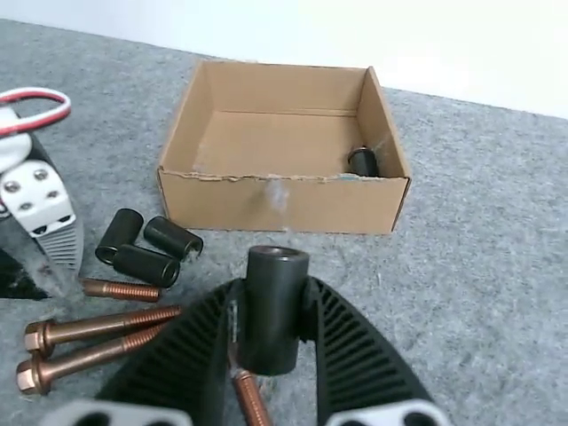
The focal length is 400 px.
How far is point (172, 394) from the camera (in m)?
0.078
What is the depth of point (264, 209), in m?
0.254
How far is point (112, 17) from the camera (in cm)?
47.6
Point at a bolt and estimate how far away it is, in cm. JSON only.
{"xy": [36, 373], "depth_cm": 18.5}
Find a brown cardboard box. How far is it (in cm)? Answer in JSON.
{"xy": [263, 137], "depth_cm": 34.9}
